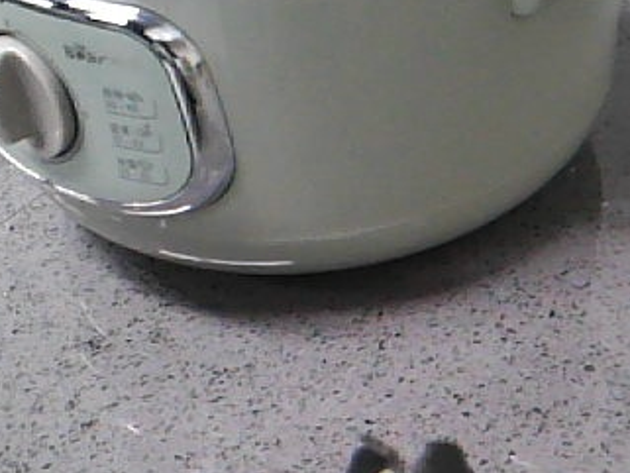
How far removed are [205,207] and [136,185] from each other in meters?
0.022

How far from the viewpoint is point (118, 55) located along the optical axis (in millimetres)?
280

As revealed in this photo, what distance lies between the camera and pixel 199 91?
0.921 ft

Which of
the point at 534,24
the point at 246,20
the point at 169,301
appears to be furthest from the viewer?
the point at 169,301

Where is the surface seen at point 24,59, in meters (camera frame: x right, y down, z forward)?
(-0.085, -0.052, 0.294)

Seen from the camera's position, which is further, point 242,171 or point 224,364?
point 224,364

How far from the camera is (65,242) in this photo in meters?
0.390

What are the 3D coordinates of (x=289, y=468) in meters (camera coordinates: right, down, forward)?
(-0.008, 0.070, 0.290)

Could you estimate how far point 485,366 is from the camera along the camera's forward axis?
12.15 inches

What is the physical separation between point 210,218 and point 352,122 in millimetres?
59

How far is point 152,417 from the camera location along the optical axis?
0.313 m

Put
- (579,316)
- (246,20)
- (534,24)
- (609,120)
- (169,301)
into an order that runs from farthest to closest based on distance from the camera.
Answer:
1. (609,120)
2. (169,301)
3. (579,316)
4. (534,24)
5. (246,20)

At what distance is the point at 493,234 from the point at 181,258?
11.5 cm

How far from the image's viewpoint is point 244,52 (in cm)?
27.5

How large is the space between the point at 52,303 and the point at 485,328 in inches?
6.26

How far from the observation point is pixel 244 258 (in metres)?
0.326

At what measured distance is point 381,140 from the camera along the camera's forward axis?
296 mm

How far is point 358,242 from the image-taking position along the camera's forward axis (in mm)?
319

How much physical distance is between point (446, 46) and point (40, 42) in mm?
119

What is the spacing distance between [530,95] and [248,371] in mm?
130

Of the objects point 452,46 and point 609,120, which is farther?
point 609,120

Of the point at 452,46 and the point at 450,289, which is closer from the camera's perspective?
the point at 452,46

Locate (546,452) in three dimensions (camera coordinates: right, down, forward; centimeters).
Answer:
(6.9, 6.4, 28.0)
